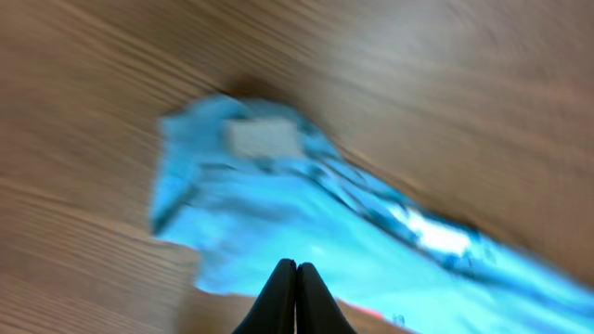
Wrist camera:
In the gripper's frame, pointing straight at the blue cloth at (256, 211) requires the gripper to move down.
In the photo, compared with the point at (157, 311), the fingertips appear higher.
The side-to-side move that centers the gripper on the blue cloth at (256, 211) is 4 centimetres left.
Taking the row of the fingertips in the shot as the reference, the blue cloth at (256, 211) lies above it.
